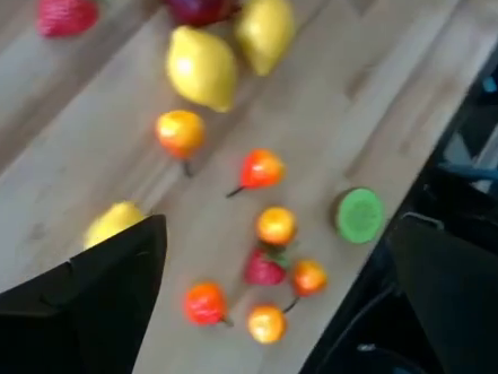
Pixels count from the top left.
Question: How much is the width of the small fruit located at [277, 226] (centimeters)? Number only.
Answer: 3.1

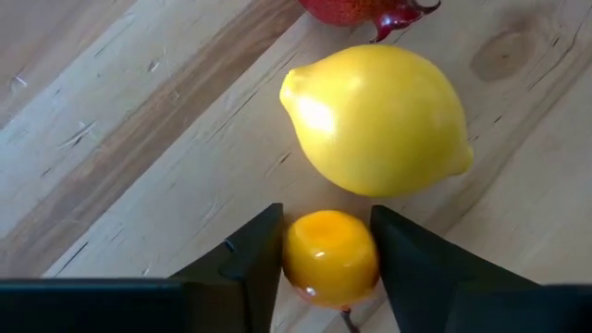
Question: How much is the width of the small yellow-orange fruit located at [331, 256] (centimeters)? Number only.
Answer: 2.8

